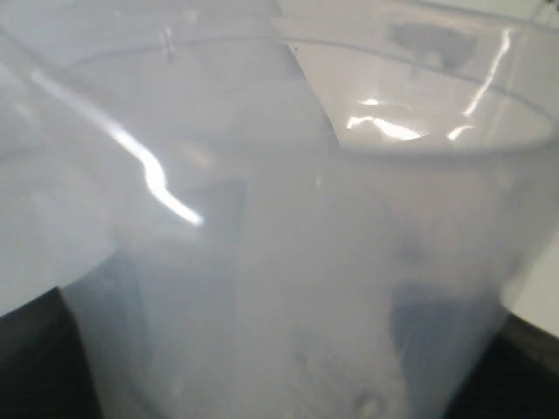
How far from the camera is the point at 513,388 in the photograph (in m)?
0.078

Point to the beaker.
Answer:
[288,261]
